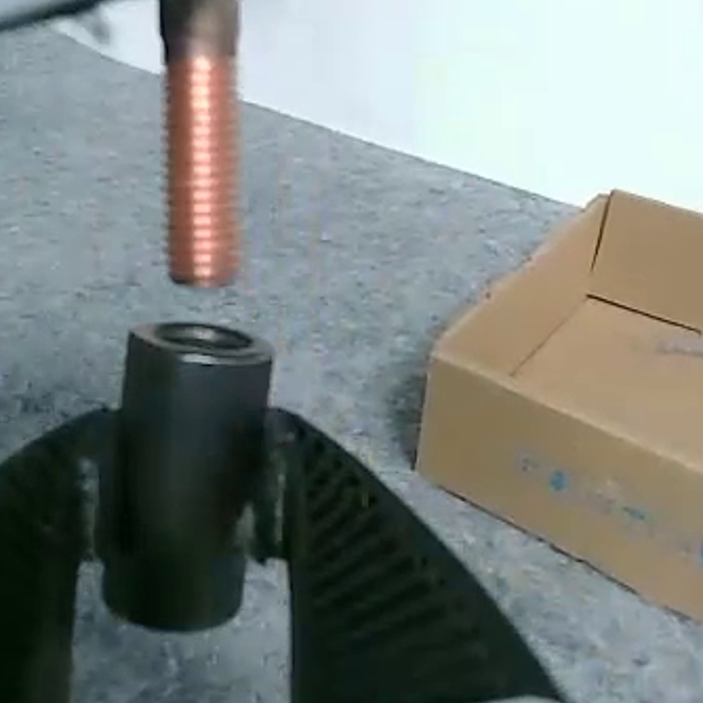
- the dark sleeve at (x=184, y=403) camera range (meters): 0.120
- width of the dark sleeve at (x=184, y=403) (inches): 0.9
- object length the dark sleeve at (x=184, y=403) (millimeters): 40
